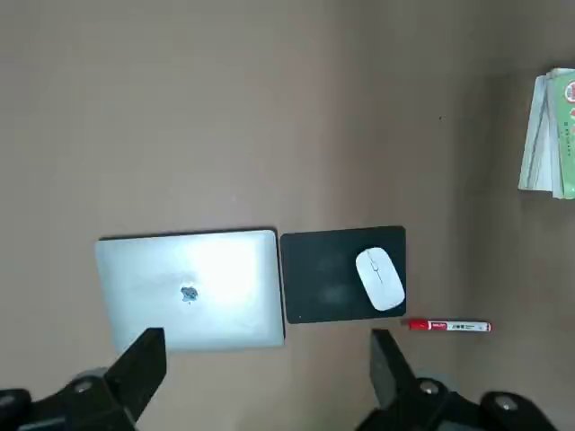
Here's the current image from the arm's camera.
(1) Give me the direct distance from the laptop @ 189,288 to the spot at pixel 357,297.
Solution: Approximately 28.7 centimetres
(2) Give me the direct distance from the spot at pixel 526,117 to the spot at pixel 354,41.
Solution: Approximately 29.4 centimetres
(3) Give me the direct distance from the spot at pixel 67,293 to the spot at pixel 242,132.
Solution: Approximately 41.7 centimetres
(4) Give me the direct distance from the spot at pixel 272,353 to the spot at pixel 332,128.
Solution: Approximately 40.4 centimetres
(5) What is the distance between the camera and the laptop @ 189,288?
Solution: Approximately 59.3 centimetres
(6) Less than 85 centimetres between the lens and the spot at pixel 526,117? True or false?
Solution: True
